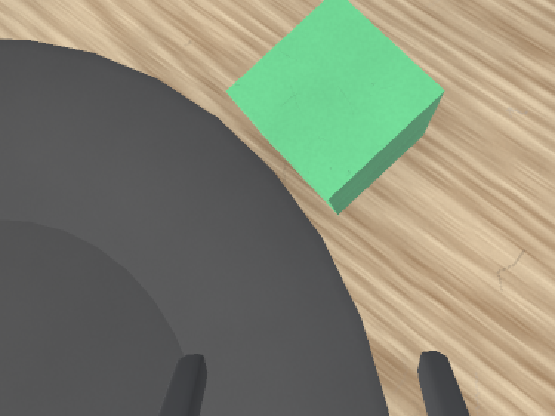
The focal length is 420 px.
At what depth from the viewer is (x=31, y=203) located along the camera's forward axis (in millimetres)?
133

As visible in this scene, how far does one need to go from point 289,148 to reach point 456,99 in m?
0.059

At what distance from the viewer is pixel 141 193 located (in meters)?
0.121

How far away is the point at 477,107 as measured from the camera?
0.379 feet

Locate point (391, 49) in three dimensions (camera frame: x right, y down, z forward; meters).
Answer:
(0.024, -0.034, 0.088)

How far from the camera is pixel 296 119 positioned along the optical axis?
0.298 feet

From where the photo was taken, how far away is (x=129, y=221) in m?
0.124

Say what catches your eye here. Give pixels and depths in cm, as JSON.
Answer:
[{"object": "plate", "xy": [130, 280], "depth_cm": 12.6}, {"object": "block", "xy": [338, 101], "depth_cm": 8.9}]

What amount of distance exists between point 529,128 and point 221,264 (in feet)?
0.304

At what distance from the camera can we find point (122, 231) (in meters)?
0.125

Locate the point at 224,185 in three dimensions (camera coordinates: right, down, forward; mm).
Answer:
(-14, -6, 110)

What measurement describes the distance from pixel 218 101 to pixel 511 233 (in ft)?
0.306

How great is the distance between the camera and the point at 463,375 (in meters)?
0.109

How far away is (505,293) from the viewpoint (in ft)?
0.356
